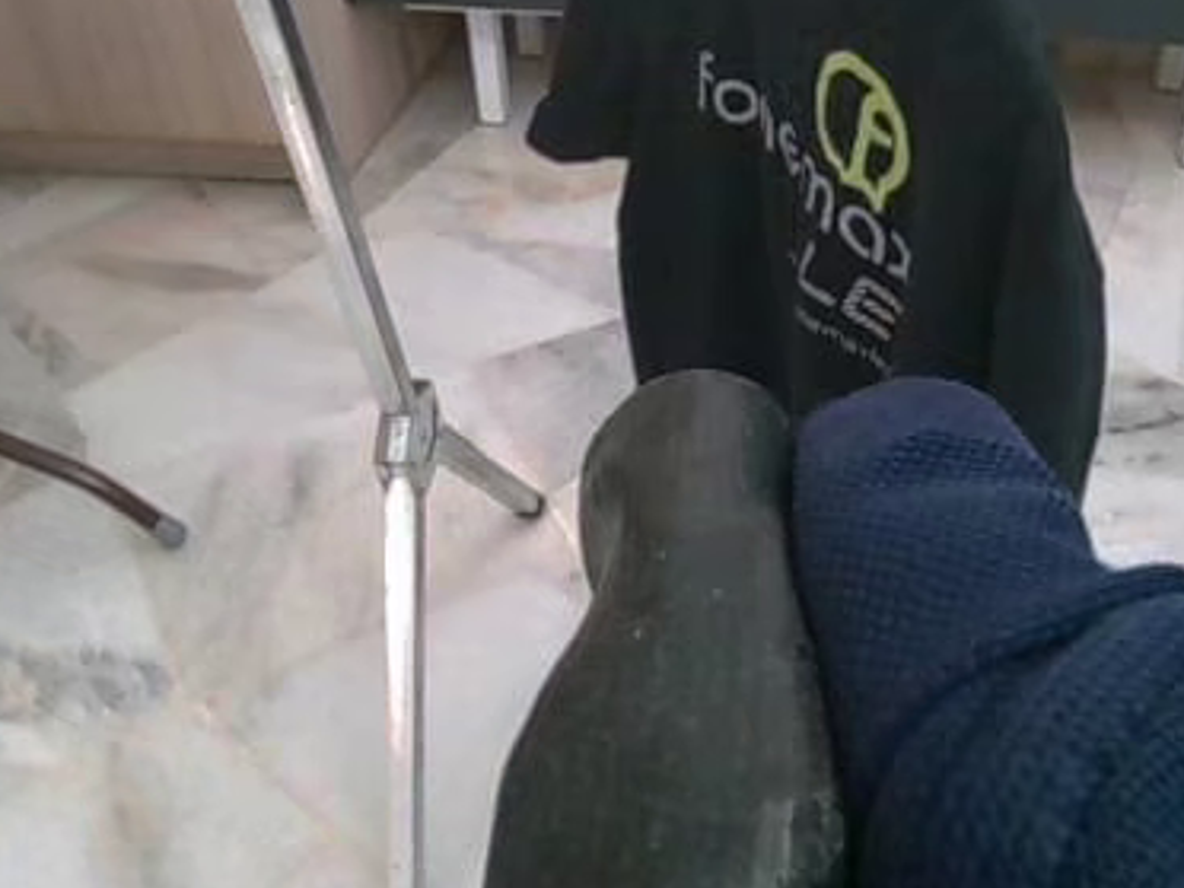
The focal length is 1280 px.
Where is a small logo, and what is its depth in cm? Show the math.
Pixel: (870, 163)
Opposite edges: (826, 59), (892, 192)
Apparent size = sqrt((892 - 826)^2 + (192 - 59)^2) = 148 px
Real size: about 6.3 cm
Depth = focal length * real size / apparent size = 1280 * 6.3 / 148 = 54.5 cm
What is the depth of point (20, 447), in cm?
108.5
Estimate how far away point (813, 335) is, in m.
0.617
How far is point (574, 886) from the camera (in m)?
0.092
